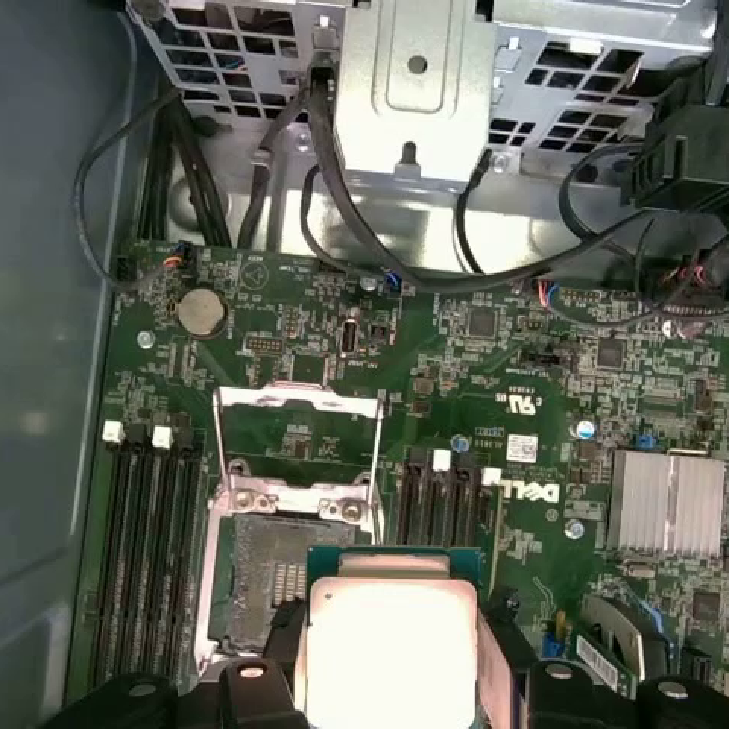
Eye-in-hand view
Rotate the picture 90 degrees clockwise: which edge, bottom or top, is the heatsink now closer to? bottom
Is the heatsink most distant from the right or left edge of the photo? left
